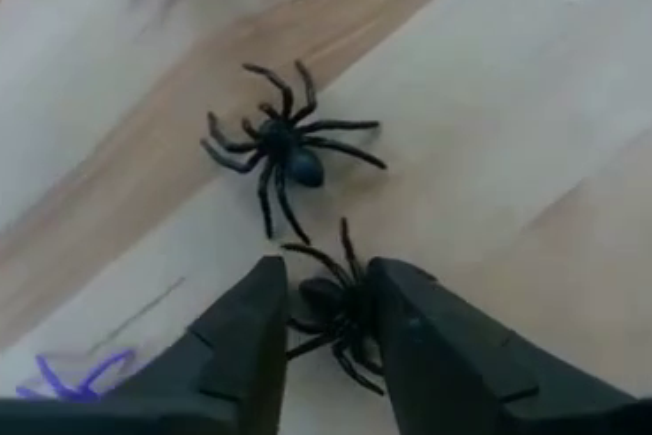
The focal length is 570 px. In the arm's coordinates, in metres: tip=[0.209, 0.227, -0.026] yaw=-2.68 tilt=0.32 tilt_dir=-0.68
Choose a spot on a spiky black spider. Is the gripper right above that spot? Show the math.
Spiky black spider: at (338, 313)
Spot straight below the gripper: (341, 289)
Error right in the picture ~ 0.000 m
Error up in the picture ~ -0.001 m
Picture right, in the arm's axes = (cos(yaw), sin(yaw)) = (cos(-2.68), sin(-2.68)) = (-0.895, -0.445)
Picture up, in the arm's axes = (-sin(yaw), cos(yaw)) = (0.445, -0.895)
Move = error right * picture right + error up * picture up = 0.000 * (-0.895, -0.445) + (-0.001) * (0.445, -0.895) = (0.000, 0.001) m
Goal = tip + move = (0.209, 0.227) + (0.000, 0.001) = (0.209, 0.228) m
Distance to move = sqrt(0.000**2 + 0.001**2) = 0.001 m
Lined up (within 0.02 m)? 0.001 < 0.02, so yes
